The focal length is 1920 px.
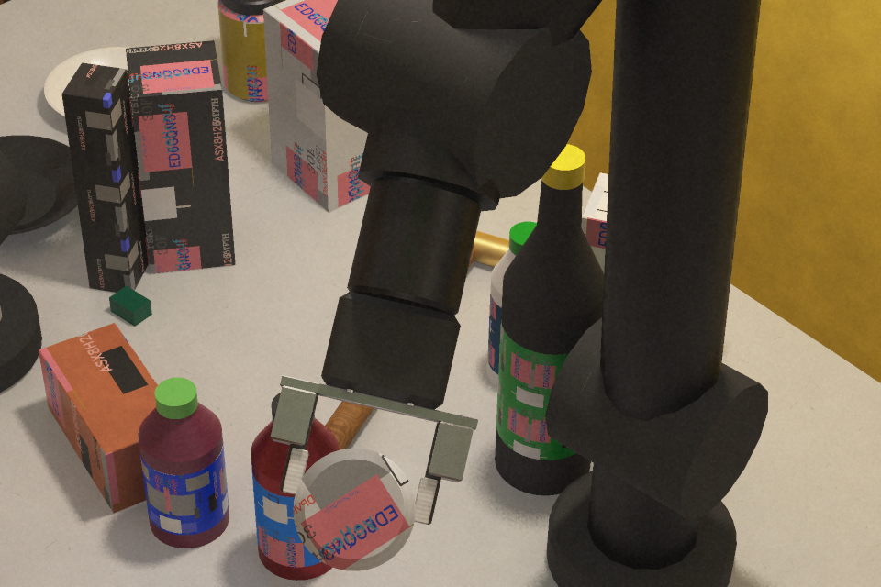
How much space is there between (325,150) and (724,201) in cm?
60.9

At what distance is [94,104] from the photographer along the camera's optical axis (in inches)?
60.10

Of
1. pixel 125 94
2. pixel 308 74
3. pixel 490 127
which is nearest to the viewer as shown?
pixel 490 127

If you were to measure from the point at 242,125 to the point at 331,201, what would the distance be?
16.0 cm

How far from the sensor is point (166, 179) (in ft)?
5.296

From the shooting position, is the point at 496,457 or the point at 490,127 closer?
the point at 490,127

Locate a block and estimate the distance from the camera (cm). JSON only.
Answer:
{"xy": [130, 305], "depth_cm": 162.4}

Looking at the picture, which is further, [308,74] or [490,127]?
[308,74]

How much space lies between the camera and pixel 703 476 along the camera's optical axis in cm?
129.8

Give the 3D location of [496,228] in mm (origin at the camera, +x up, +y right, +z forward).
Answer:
(59, 50, 1733)

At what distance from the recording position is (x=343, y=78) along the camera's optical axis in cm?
107.2

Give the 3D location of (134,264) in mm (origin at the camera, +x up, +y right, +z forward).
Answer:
(25, -264, 1650)

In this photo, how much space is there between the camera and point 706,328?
123.3 centimetres

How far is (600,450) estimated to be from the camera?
1.315m

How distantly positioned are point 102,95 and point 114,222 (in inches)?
5.01

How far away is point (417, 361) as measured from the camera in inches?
41.43

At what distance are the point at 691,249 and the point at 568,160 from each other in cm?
16.6

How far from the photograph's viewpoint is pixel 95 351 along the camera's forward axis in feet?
4.950
